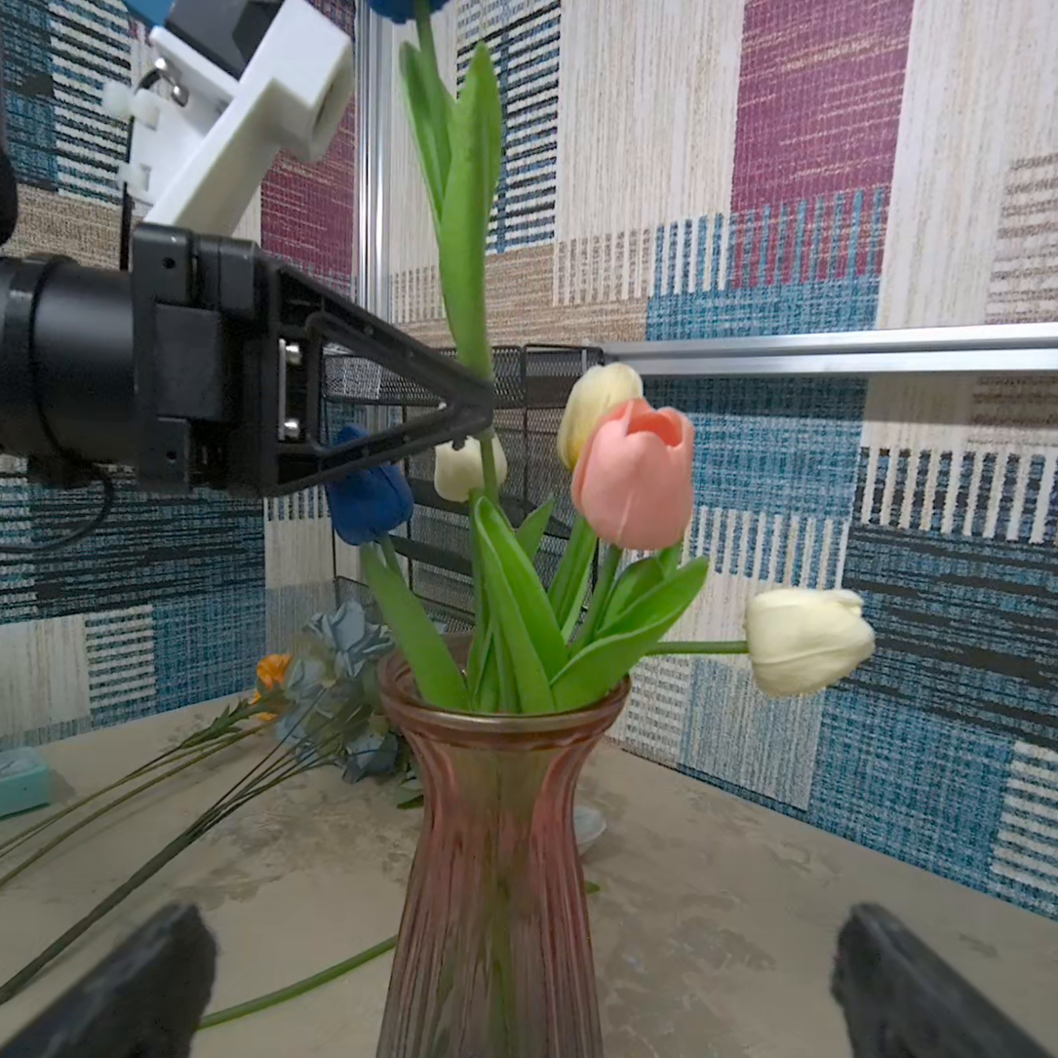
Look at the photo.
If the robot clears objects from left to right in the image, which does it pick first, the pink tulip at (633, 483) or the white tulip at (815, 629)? The pink tulip
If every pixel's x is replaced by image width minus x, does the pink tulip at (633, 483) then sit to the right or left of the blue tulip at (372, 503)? Left
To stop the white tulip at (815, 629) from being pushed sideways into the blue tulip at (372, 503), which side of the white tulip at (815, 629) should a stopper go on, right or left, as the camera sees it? Left
